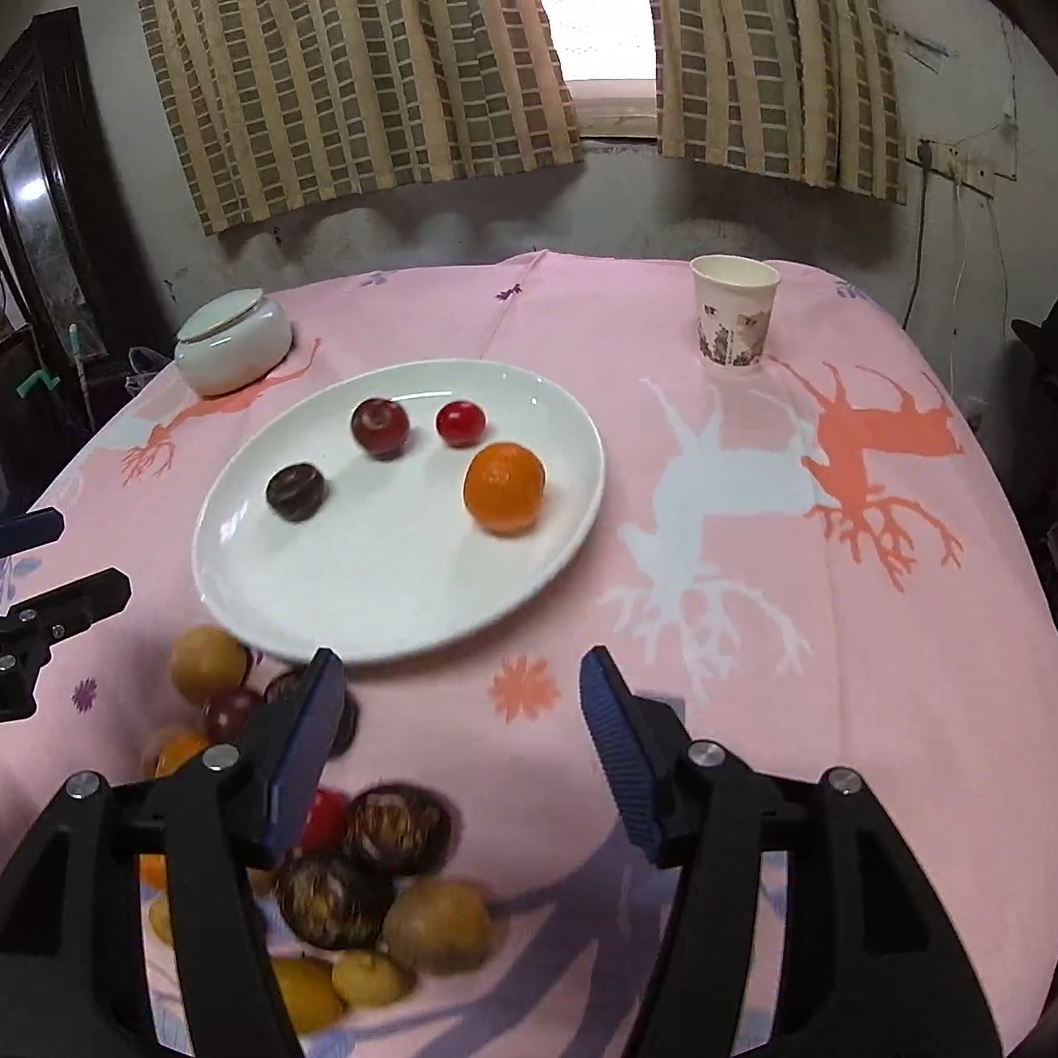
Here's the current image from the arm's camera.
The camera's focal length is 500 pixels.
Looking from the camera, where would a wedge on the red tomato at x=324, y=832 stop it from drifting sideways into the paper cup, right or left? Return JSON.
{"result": "right"}

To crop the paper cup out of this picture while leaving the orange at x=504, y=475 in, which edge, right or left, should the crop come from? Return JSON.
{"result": "right"}

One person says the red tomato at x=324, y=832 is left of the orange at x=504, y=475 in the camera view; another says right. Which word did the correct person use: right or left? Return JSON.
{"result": "left"}

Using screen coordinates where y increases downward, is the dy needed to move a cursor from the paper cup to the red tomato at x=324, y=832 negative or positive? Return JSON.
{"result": "positive"}

